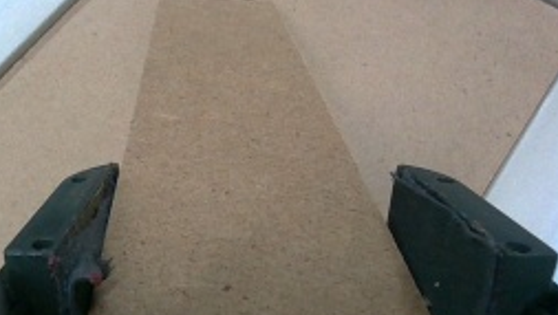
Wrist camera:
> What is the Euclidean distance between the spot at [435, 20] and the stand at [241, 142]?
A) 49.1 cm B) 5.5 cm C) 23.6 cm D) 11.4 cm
D)
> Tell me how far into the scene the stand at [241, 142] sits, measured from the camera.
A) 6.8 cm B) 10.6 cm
B)
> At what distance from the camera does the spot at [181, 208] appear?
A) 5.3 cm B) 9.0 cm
B)
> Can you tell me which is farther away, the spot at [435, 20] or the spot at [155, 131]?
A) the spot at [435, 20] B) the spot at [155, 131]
A)
